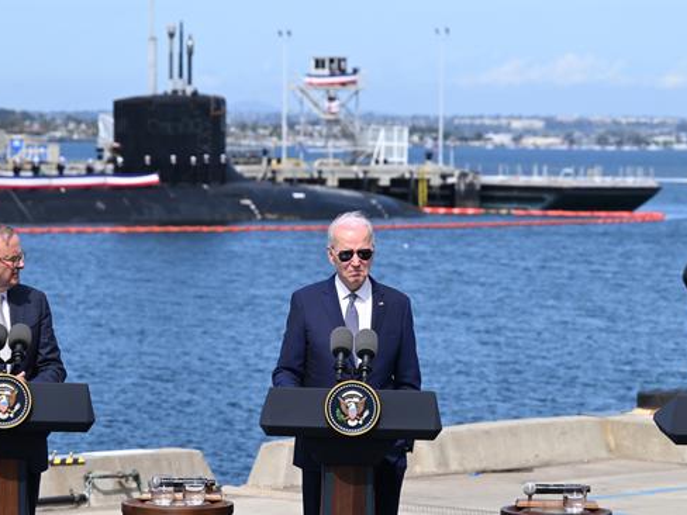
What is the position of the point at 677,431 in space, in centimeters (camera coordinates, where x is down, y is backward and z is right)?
(68, -1634, 131)

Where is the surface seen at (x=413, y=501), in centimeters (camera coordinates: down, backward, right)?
(154, -2622, 44)

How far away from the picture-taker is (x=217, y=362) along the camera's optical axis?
78.6m

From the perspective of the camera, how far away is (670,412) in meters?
16.6

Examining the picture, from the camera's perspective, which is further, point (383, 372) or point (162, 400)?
point (162, 400)

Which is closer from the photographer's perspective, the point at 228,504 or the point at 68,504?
the point at 228,504

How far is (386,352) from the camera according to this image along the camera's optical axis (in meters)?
17.4

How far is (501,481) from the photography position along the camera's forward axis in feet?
93.9

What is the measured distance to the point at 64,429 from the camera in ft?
53.7

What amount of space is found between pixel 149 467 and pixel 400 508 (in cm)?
237

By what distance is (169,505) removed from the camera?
17.7 meters

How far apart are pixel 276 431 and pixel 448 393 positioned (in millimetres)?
52331

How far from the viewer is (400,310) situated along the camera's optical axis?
17.5 meters

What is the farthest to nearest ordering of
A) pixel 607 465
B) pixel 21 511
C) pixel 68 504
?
pixel 607 465
pixel 68 504
pixel 21 511

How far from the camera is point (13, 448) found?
1674cm

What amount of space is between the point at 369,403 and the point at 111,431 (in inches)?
1596

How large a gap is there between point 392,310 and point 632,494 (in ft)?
31.3

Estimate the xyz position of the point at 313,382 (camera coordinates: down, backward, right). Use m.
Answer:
(0.52, -17.47, -0.13)

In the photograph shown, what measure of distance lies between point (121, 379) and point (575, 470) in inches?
1680

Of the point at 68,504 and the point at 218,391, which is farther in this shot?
the point at 218,391

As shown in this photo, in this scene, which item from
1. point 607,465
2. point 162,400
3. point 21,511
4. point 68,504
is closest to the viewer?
point 21,511

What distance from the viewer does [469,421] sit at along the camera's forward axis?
60334 millimetres

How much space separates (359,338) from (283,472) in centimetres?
1119
